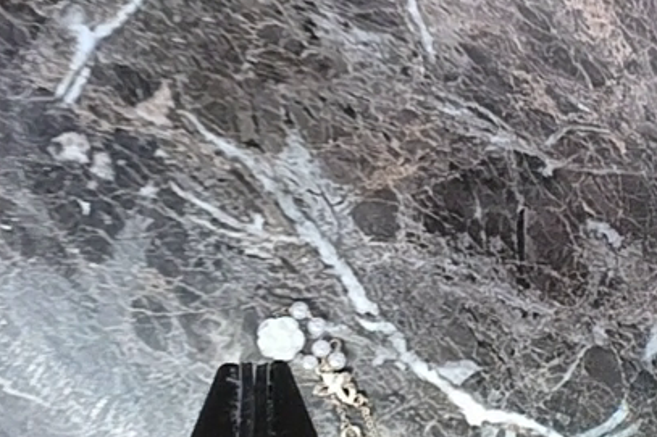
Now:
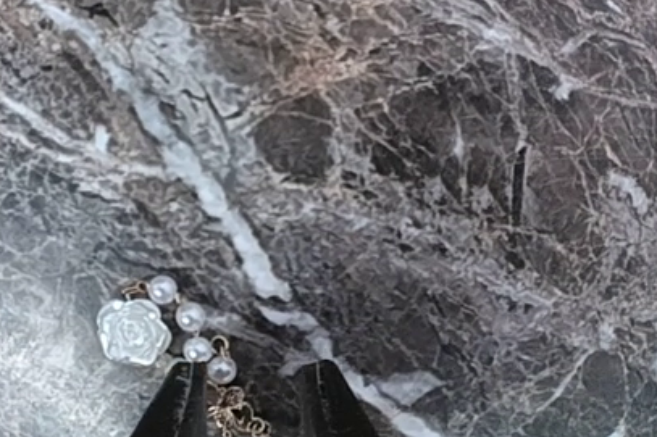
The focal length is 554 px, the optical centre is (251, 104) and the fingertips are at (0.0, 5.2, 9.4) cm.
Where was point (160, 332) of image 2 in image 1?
[298, 338]
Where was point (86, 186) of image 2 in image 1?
[249, 250]
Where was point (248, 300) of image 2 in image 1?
[351, 315]
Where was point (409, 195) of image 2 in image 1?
[448, 245]
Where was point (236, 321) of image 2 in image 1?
[344, 330]
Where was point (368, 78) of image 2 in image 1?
[419, 174]
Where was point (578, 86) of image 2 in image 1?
[559, 165]
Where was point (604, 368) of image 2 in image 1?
[601, 359]
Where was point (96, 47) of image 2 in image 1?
[252, 166]
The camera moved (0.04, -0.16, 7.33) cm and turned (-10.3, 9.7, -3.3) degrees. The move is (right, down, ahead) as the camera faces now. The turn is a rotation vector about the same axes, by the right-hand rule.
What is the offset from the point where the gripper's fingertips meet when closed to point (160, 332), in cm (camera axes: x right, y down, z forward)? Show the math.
Same point in image 1: (298, 338)
Lens distortion: too large to triangulate
Estimated depth ≈ 10.4 cm
Right of the camera ≈ -1.8 cm
Down from the camera ≈ 4.6 cm
From the fingertips = (right, down, depth) - fingertips = (-1.8, 4.6, 10.4) - (0.0, 5.2, 9.4) = (-1.8, -0.6, 1.0) cm
If I closed now, would that point be between the fingertips? maybe
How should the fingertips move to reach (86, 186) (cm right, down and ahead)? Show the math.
Same point in image 1: (249, 250)
Lens distortion: too large to triangulate
Estimated depth ≈ 10.7 cm
Right of the camera = (x - centre x) · depth / focal length = (86 - 251) · 10.7 / 554 = -3.2 cm
Down from the camera = (y - centre y) · depth / focal length = (186 - 104) · 10.7 / 554 = 1.6 cm
From the fingertips = (right, down, depth) - fingertips = (-3.2, 1.6, 10.7) - (0.0, 5.2, 9.4) = (-3.2, -3.6, 1.3) cm
If I closed now, would that point be between the fingertips? no
